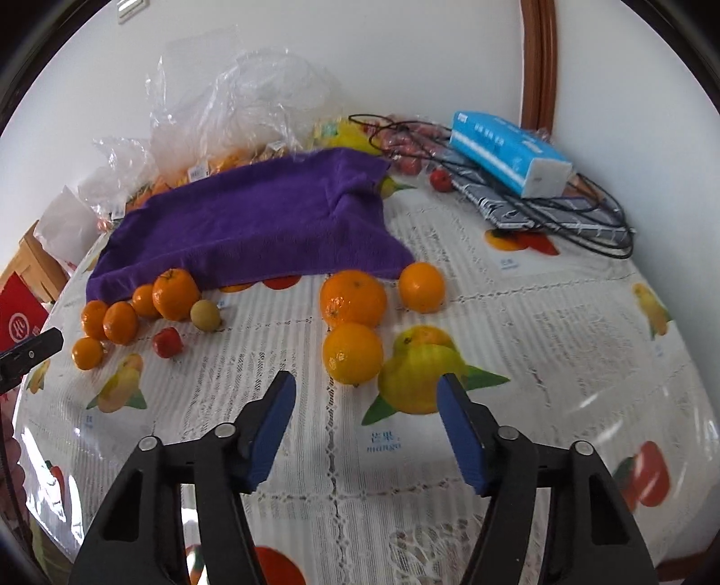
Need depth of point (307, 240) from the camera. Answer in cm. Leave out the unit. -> 20
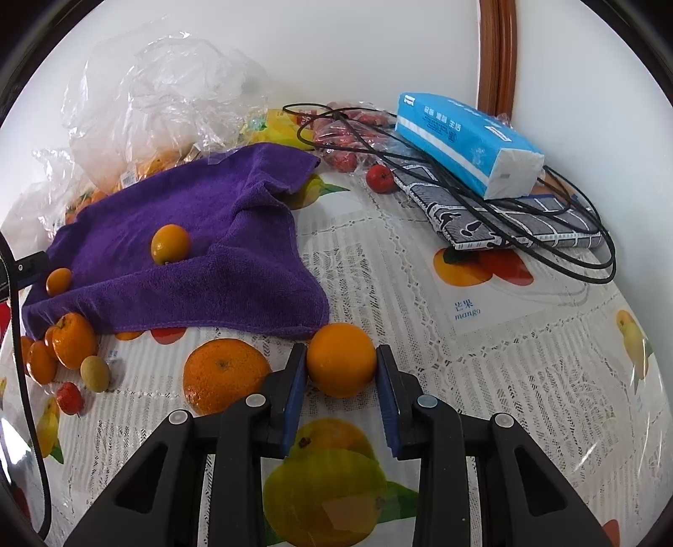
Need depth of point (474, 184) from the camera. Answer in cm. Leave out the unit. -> 19
